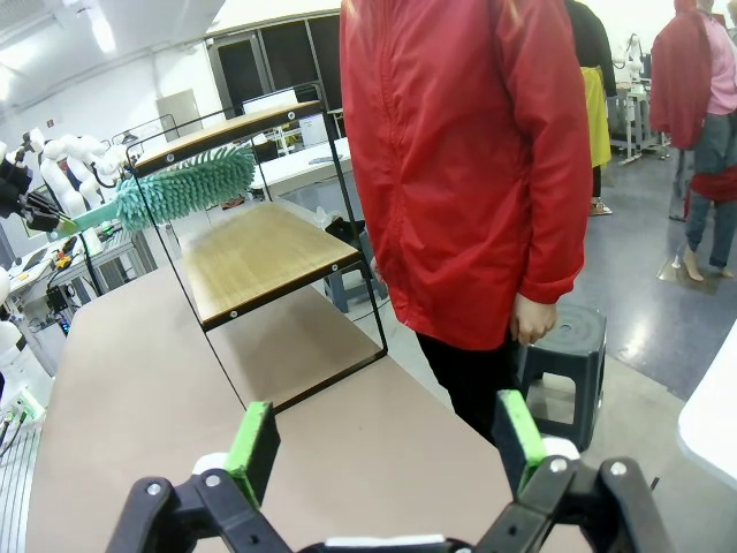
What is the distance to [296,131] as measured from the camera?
5.765 meters

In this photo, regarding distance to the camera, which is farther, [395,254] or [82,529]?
[395,254]

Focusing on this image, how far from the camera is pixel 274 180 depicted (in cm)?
181.0

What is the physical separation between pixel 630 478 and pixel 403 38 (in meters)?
0.586

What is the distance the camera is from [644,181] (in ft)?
9.573

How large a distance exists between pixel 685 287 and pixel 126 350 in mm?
2289

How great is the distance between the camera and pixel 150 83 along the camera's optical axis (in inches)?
193.99

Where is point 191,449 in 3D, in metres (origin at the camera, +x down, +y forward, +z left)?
(0.212, 0.477, 0.231)

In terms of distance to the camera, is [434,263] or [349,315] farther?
[349,315]

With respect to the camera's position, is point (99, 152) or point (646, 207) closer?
point (99, 152)

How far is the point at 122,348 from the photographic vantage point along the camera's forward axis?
748 millimetres

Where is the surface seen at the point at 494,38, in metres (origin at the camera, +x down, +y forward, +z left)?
(-0.314, 0.441, -0.159)

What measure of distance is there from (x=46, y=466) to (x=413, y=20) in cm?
87.3

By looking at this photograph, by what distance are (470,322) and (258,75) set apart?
7066mm

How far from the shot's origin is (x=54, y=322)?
2.070 m

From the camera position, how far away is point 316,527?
1.165 feet

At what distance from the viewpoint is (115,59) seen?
13.929ft
